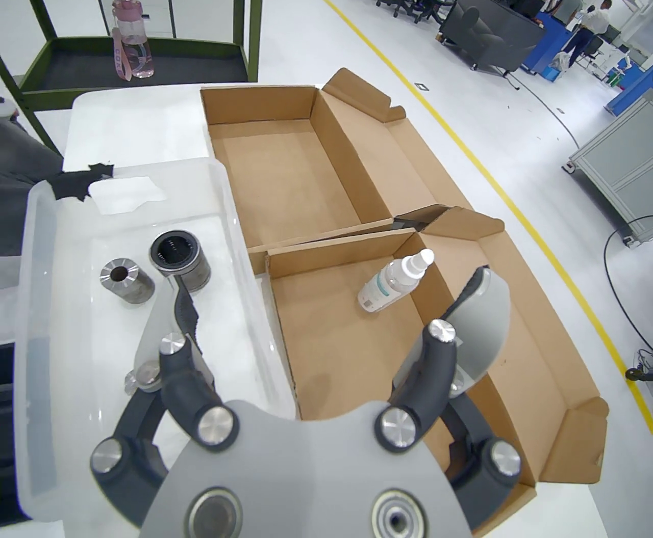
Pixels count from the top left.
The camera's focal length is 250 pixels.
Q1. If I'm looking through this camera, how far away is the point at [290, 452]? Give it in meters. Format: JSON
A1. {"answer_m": 0.053}

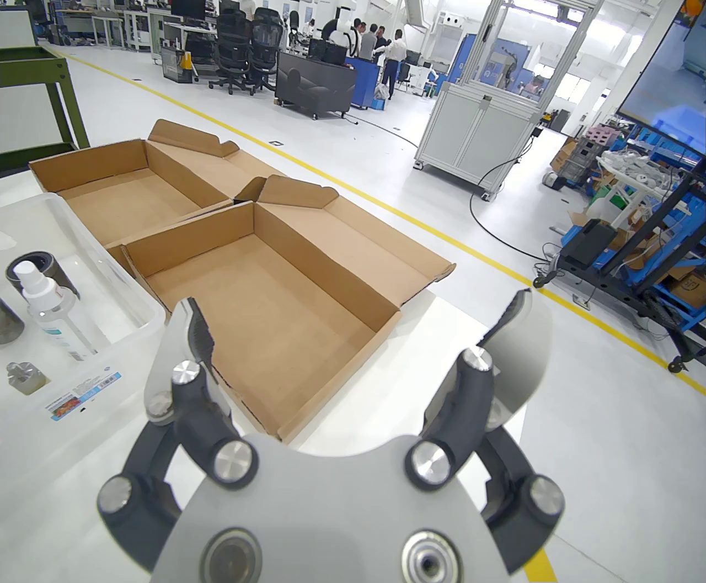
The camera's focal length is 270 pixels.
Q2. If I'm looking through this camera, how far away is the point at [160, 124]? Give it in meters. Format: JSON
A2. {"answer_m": 0.563}

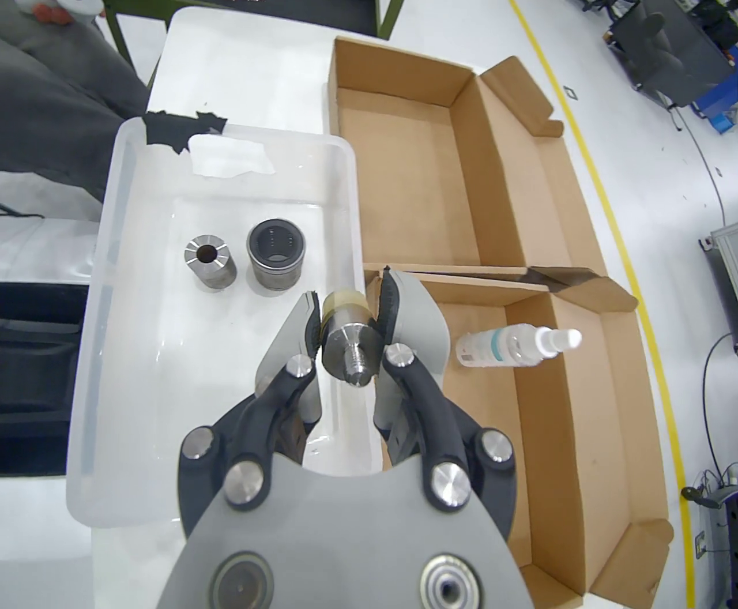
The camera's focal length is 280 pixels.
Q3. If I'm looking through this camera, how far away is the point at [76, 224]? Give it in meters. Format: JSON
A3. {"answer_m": 0.484}

